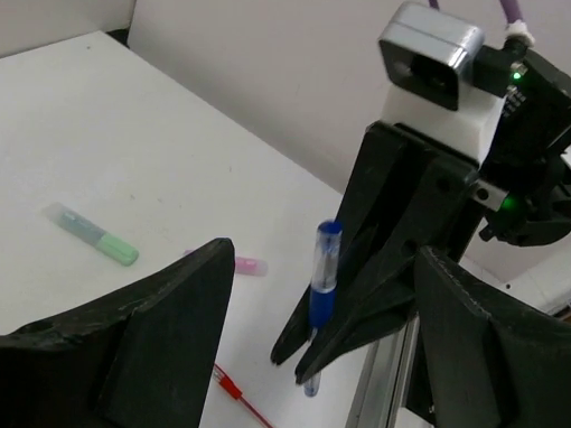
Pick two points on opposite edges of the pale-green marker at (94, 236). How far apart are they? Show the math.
Actual size ≈ 12.8 cm
Opposite edges: (46, 207), (135, 261)
Size in pixels = √((135 − 46)² + (261 − 207)²) = 104 px
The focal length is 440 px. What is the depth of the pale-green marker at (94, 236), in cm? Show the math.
Depth = focal length × actual size / size in pixels = 440 × 12.8 / 104 = 54.2 cm
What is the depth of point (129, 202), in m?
0.60
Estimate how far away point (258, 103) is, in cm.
87.9
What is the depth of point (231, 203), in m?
0.70
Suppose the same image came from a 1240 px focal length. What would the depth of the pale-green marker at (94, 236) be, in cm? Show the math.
Depth = focal length × actual size / size in pixels = 1240 × 12.8 / 104 = 152.6 cm
